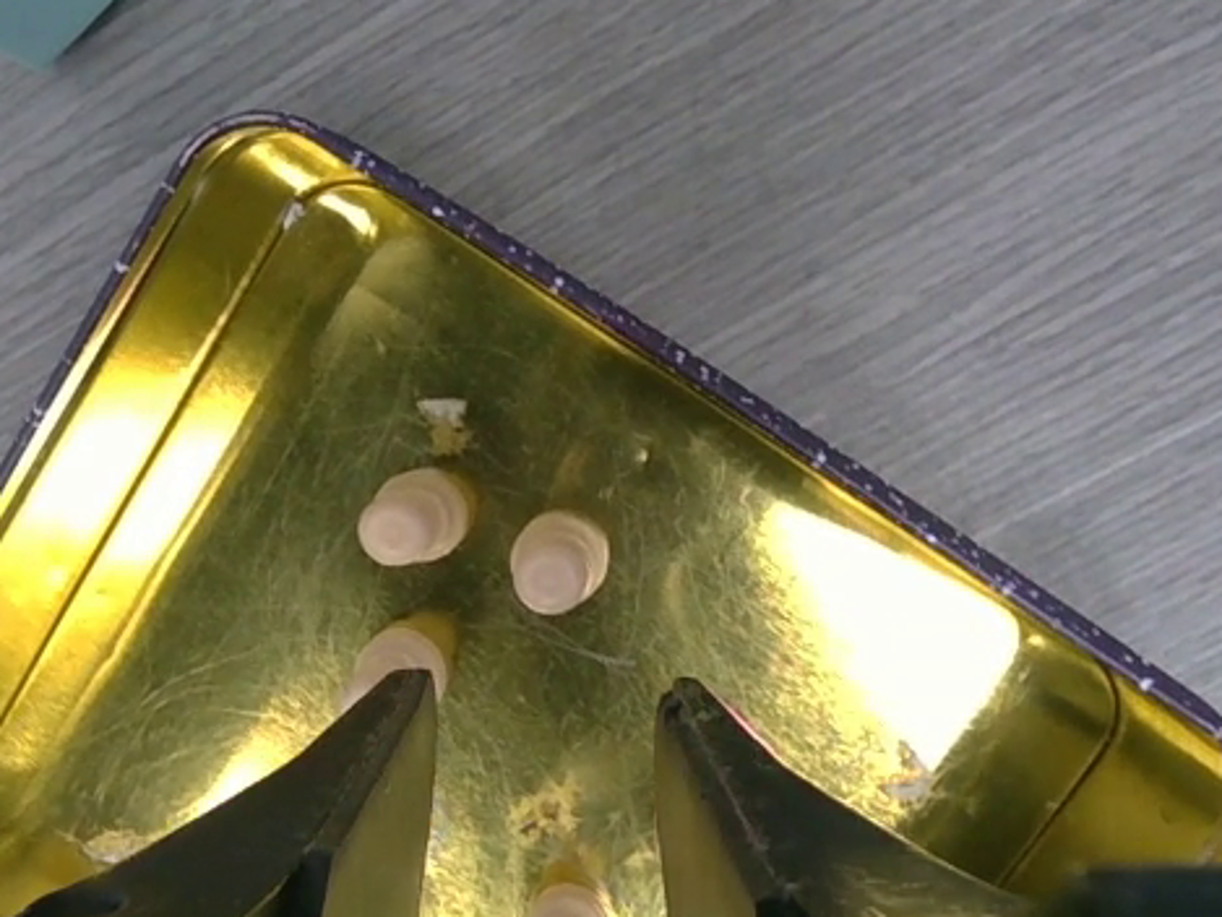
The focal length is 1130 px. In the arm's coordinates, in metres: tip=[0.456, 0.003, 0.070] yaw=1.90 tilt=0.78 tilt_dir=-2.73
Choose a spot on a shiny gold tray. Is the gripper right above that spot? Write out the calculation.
Shiny gold tray: at (162, 600)
Where the gripper would land: (563, 638)
Gap right in the picture ≈ -0.073 m
Gap up in the picture ≈ 0.007 m
Picture right, in the arm's axes = (cos(yaw), sin(yaw)) = (cos(1.90), sin(1.90)) = (-0.323, 0.946)
Picture up, in the arm's axes = (-sin(yaw), cos(yaw)) = (-0.946, -0.323)
Move = gap right × picture right + gap up × picture up = -0.073 × (-0.323, 0.946) + 0.007 × (-0.946, -0.323) = (0.017, -0.071) m
New position = tip + move = (0.456, 0.003) + (0.017, -0.071) = (0.473, -0.068) m
Distance to move = √(0.017² + (-0.071)²) = 0.073 m
Lined up (within 0.02 m)? 0.073 ≥ 0.02, so no
